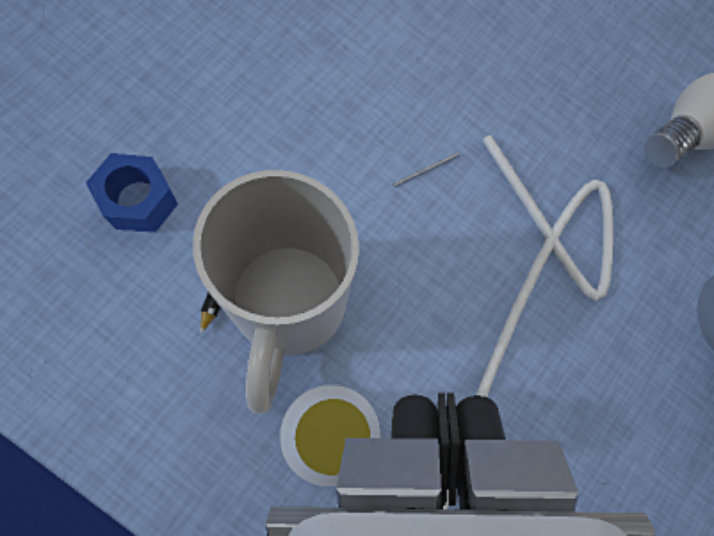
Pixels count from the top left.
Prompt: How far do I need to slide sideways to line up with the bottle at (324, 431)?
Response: Left 4 cm

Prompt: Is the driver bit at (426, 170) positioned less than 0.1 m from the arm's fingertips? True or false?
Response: False

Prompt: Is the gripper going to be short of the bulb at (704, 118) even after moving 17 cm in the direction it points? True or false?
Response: True

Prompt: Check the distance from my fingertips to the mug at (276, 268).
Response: Roughly 19 cm

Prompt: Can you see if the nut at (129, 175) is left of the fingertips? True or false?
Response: True

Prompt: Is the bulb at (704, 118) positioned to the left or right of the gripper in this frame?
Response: Right

